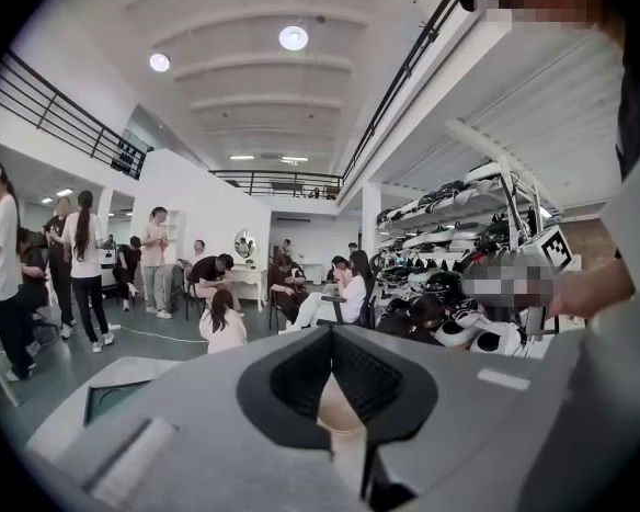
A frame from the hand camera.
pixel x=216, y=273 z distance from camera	2.36 meters.
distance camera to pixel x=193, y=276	2.13 meters.
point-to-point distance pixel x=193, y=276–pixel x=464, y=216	3.58 meters.
